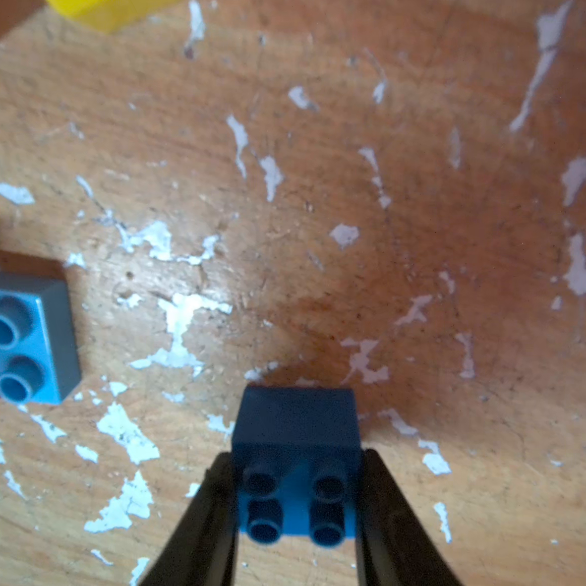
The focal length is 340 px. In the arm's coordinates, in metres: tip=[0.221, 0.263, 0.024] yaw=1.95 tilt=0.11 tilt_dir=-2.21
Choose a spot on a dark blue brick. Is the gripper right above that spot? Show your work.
Dark blue brick: at (298, 426)
Spot straight below the gripper: (299, 469)
Error right in the image ≈ -0.001 m
Error up in the image ≈ 0.017 m
Image right, in the arm's axes = (cos(yaw), sin(yaw)) = (cos(1.95), sin(1.95)) = (-0.370, 0.929)
Image up, in the arm's axes = (-sin(yaw), cos(yaw)) = (-0.929, -0.370)
Move = error right × image right + error up × image up = -0.001 × (-0.370, 0.929) + 0.017 × (-0.929, -0.370) = (-0.015, -0.007) m
New position = tip + move = (0.221, 0.263) + (-0.015, -0.007) = (0.206, 0.256) m
Length of the move = √((-0.015)² + (-0.007)²) = 0.017 m
Lined up (within 0.02 m)? 0.017 < 0.02, so yes
